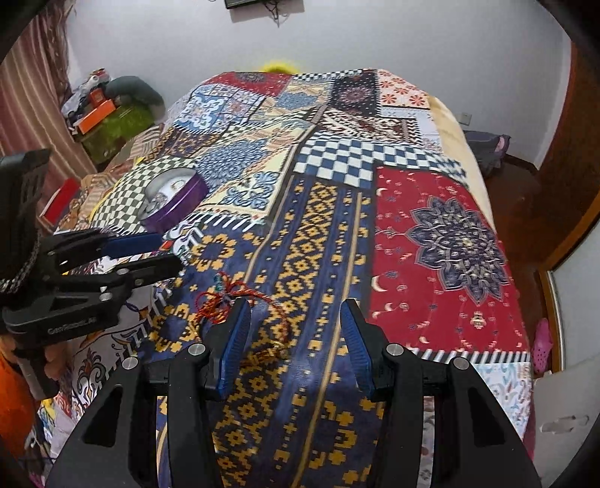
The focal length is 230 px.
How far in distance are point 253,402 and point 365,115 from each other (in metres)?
0.566

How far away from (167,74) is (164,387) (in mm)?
1787

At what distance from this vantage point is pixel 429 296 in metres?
0.141

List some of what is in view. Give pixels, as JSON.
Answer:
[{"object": "red bracelet", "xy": [217, 305]}]

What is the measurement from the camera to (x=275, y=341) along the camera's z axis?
0.131 metres

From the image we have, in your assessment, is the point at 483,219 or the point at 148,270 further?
the point at 483,219

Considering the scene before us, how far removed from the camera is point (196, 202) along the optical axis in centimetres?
26.9

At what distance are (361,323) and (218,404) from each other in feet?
0.284

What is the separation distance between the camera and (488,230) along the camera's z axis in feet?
0.585

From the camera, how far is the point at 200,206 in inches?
8.92

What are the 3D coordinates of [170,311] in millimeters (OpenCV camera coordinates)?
(-92, 47, 152)

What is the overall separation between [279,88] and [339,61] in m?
0.742

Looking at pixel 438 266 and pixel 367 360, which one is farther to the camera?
pixel 438 266

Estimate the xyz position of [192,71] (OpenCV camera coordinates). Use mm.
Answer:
(-644, -1142, 1076)

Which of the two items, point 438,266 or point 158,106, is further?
point 158,106

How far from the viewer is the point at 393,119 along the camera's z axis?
438 millimetres

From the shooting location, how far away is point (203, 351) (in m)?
0.075

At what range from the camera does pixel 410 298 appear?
0.143m
